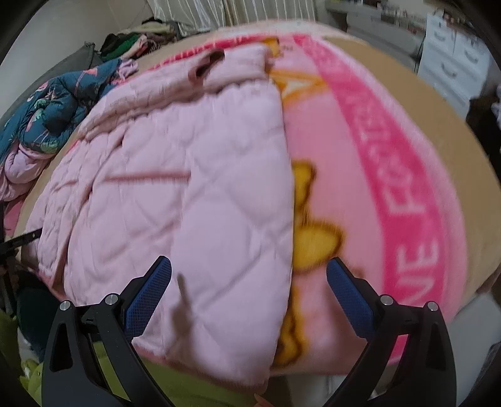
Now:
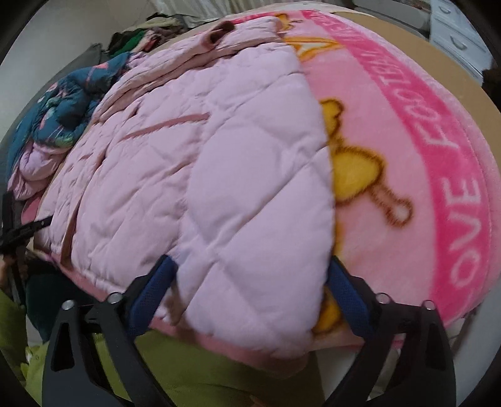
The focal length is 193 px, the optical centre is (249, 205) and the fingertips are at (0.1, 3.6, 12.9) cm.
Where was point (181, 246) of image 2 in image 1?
[167, 302]
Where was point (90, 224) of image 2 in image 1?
[84, 266]
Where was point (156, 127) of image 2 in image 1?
[140, 177]
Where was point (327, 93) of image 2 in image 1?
[303, 154]
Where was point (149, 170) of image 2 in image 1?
[136, 228]
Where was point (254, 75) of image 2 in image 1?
[235, 131]
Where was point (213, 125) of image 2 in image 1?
[193, 190]
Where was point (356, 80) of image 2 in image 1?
[335, 136]
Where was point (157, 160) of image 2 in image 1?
[143, 220]
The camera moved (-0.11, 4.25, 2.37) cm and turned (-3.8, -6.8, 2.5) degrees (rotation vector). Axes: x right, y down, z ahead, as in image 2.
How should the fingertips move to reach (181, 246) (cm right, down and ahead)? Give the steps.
Same point in image 1: (167, 302)
Lens distortion: too large to triangulate
Depth by eye ≈ 11.2 cm
Right of the camera ≈ -4.2 cm
Down from the camera ≈ 2.5 cm
Offset = (right, down, depth) - fingertips = (-4.2, 2.5, 11.2) - (0.1, 3.6, 12.9) = (-4.3, -1.1, -1.7) cm
Between the fingers? maybe
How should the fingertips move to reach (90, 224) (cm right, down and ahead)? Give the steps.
Same point in image 1: (84, 266)
Lens distortion: too large to triangulate
Depth by eye ≈ 14.0 cm
Right of the camera ≈ -15.5 cm
Down from the camera ≈ 1.8 cm
Offset = (right, down, depth) - fingertips = (-15.5, 1.8, 14.0) - (0.1, 3.6, 12.9) = (-15.6, -1.8, 1.1) cm
Between the fingers? no
